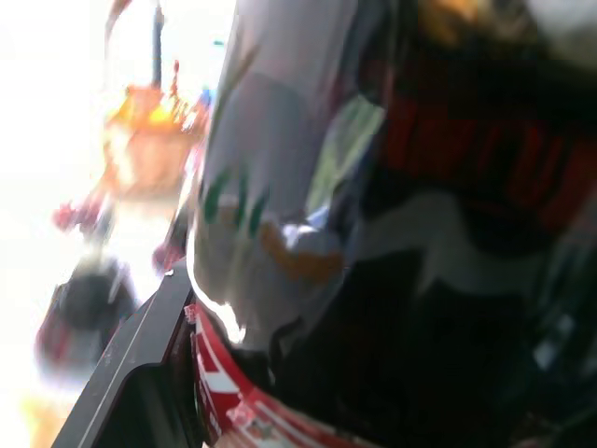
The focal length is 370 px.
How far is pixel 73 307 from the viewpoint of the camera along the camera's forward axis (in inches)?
8.03

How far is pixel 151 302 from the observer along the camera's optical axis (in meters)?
0.07

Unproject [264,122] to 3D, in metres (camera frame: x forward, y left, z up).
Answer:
(0.063, 0.006, 0.018)

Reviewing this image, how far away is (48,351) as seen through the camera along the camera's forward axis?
0.675 ft

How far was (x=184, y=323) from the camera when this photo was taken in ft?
0.23

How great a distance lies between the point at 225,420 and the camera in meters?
0.06

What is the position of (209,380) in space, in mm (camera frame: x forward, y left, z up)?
(62, 15, -26)

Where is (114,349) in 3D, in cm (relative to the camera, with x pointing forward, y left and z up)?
(6.5, 3.3, -2.2)

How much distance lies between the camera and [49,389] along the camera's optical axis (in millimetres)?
203

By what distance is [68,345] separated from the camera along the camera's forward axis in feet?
0.68

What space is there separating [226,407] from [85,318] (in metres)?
0.18

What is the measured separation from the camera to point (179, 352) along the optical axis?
0.07 m

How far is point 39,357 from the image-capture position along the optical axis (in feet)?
0.67

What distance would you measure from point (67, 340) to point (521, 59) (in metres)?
0.24
